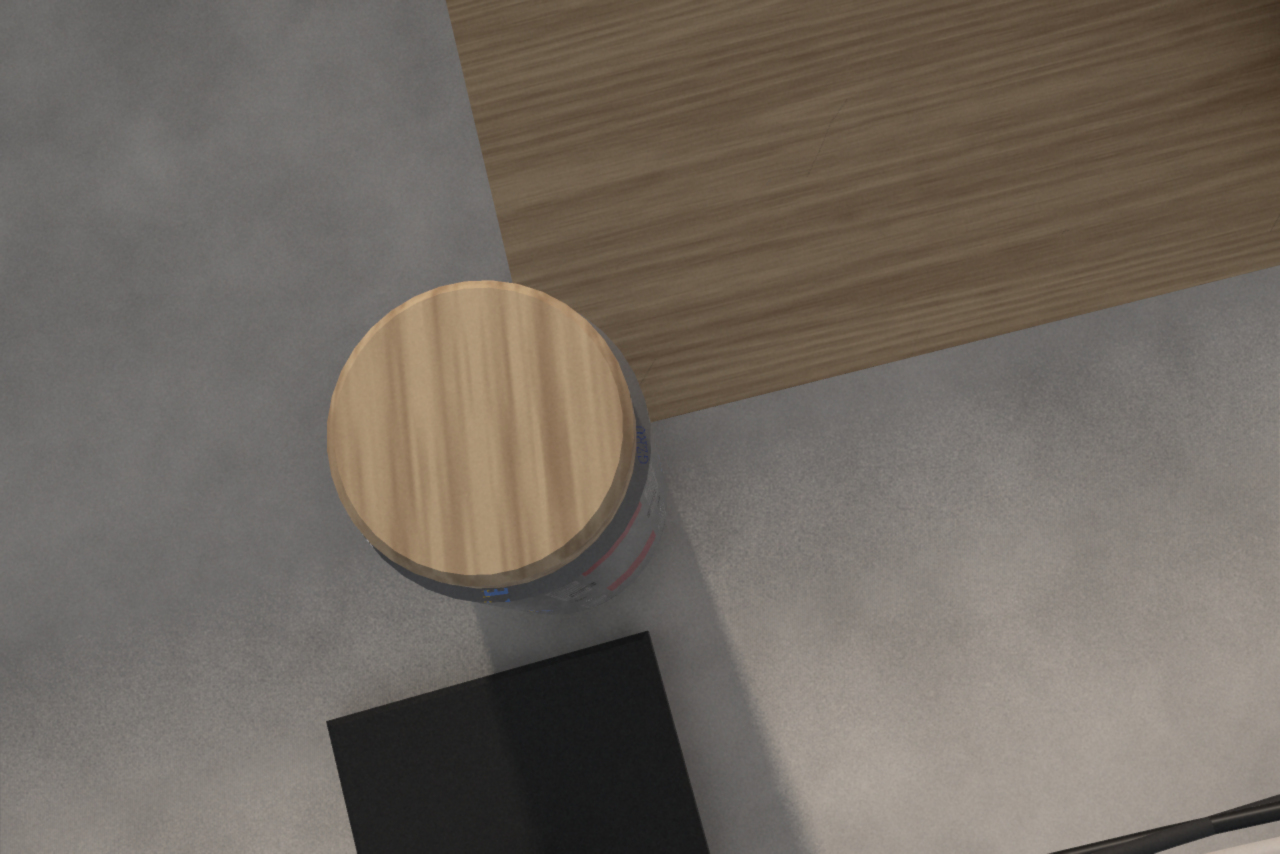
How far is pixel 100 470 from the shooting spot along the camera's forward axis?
417 mm

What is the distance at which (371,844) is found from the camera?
0.381 meters

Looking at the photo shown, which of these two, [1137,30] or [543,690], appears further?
[1137,30]

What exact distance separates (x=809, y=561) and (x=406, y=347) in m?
0.172

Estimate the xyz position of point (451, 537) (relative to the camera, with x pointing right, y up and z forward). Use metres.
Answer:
(-0.036, -0.021, 0.263)

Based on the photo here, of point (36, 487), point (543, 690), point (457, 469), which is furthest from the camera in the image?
point (36, 487)

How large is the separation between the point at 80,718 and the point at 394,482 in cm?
19.7

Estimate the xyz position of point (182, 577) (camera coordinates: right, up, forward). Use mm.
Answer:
(-136, -45, 410)

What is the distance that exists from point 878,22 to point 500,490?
0.771ft

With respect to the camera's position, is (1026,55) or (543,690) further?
(1026,55)

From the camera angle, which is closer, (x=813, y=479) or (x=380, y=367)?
(x=380, y=367)

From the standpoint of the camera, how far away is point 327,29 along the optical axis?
43.5 centimetres

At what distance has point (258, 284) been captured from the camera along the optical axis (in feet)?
1.389

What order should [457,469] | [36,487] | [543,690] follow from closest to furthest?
[457,469]
[543,690]
[36,487]

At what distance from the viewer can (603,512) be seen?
0.865ft

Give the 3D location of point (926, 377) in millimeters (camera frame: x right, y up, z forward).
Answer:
(85, 15, 409)

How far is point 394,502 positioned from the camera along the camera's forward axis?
0.265 meters

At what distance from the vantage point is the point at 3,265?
1.405ft

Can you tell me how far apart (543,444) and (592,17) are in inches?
8.33

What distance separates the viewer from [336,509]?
0.411 metres

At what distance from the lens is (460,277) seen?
42.1cm

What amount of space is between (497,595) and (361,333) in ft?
0.534

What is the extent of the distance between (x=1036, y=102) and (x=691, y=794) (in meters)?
0.230
